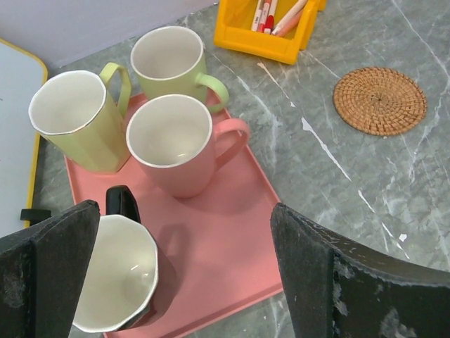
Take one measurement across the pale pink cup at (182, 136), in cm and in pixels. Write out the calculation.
True span ≈ 8.3 cm
Opposite edges: (147, 175), (207, 110)
Span in the image = √((207 − 147)² + (175 − 110)²) = 88 px
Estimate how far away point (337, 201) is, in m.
0.336
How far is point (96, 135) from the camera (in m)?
0.304
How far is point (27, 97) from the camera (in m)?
0.423
